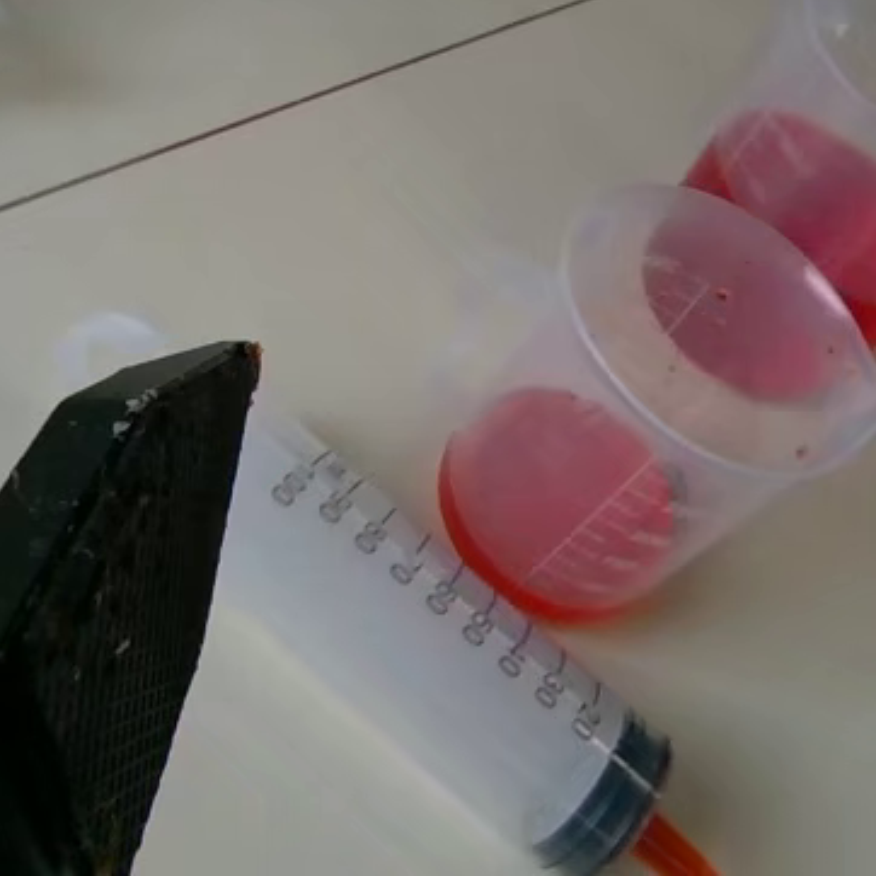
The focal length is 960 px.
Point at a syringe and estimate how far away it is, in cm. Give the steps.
Pixel: (373, 603)
Endpoints: (399, 742), (515, 608)
Apparent size = √((515 − 399)² + (742 − 608)²) = 177 px
Real size ≈ 3.7 cm
Depth = focal length × real size / apparent size = 960 × 3.7 / 177 = 20.1 cm
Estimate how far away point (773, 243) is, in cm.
23.1
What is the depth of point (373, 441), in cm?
25.5
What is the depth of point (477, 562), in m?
0.24
